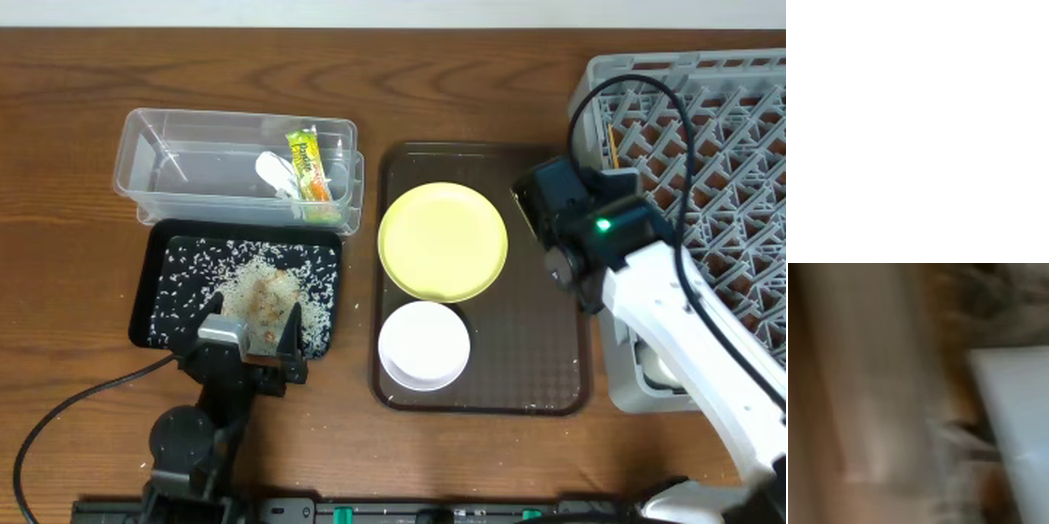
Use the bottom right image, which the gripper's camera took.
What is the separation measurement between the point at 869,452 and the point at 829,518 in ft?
0.123

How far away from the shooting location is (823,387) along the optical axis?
238 millimetres

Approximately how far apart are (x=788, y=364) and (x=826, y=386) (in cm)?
1.9

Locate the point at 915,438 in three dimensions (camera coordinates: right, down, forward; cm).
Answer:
(0.0, 1.8, 18.6)

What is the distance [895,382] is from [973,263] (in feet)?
0.327

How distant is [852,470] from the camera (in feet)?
0.783

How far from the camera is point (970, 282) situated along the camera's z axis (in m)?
0.257

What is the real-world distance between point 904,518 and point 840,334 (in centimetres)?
8.9

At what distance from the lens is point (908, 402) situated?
18.7 centimetres

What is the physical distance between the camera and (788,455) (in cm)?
23.0

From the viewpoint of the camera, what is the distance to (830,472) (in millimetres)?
235

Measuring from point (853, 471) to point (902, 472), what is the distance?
0.045 m

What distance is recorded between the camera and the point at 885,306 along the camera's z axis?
0.188 metres

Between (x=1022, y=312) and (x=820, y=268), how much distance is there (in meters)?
0.106

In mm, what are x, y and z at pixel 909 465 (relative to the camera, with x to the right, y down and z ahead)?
(-3, 30, 194)

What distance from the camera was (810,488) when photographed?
23.2 cm

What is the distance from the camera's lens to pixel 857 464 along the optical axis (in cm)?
24.0

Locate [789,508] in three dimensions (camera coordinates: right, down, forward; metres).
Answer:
(-0.058, 0.054, 0.228)
